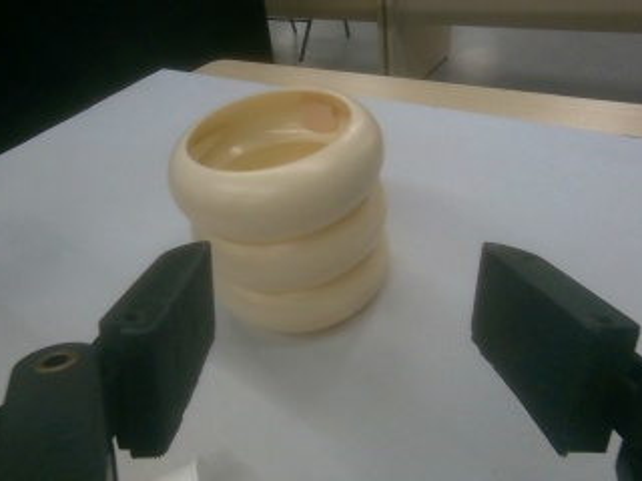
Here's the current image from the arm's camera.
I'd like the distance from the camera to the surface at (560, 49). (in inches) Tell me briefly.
Maybe 85.5 in.
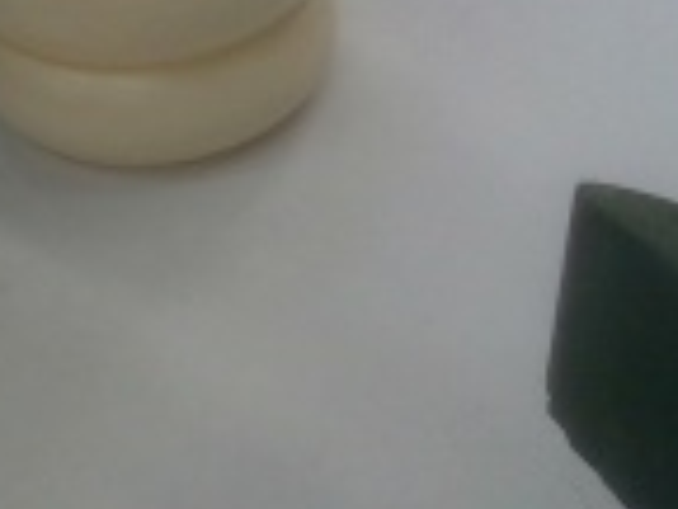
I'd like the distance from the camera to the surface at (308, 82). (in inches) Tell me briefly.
Maybe 10.9 in.
